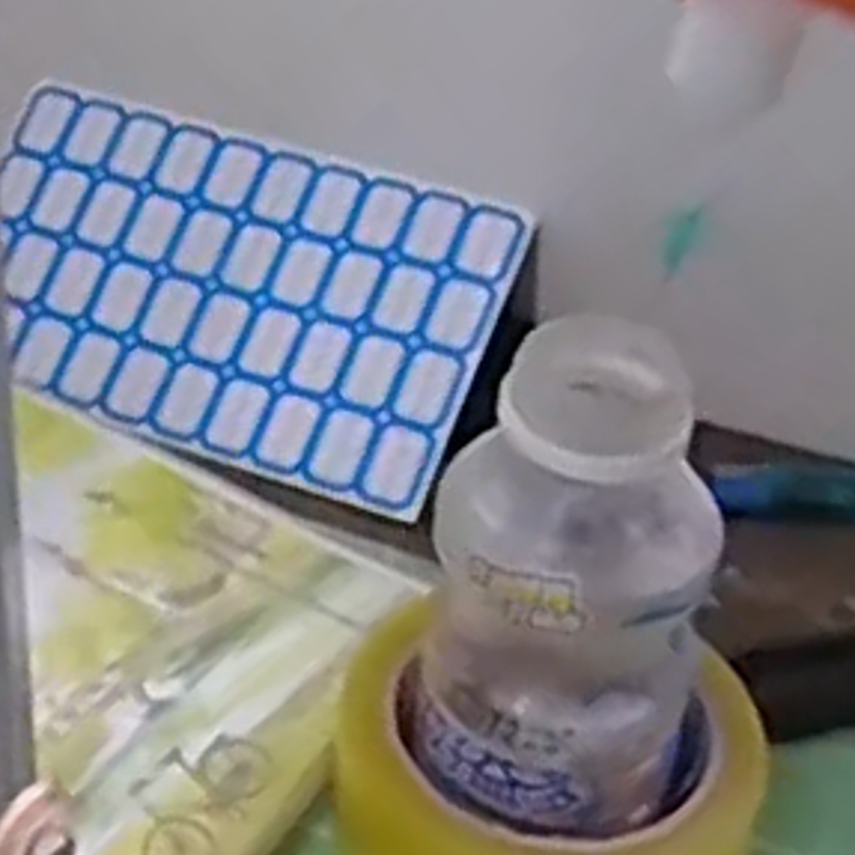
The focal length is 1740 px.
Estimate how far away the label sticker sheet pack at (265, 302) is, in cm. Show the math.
Edge pixels: (0, 174), (498, 333)
Physical size ≈ 18.8 cm
Size in the image = √((498 − 0)² + (333 − 174)²) = 523 px
Depth = focal length × physical size ÷ size in the image = 1740 × 18.8 ÷ 523 = 62.5 cm
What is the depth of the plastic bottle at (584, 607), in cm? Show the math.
Edge pixels: (601, 316), (538, 833)
Physical size ≈ 12.3 cm
Size in the image = √((601 − 538)² + (833 − 316)²) = 521 px
Depth = focal length × physical size ÷ size in the image = 1740 × 12.3 ÷ 521 = 41.1 cm
